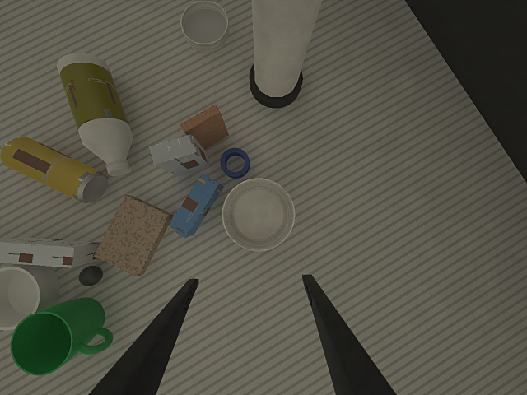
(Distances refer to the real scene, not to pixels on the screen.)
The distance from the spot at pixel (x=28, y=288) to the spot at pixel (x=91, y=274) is 4.7in.
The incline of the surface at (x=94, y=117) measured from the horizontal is 13°.
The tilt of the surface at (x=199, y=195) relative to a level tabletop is 0°.
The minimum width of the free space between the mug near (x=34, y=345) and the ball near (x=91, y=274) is 0.8in.
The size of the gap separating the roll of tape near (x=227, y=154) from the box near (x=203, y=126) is 1.0in.
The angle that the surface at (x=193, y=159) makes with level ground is 90°.
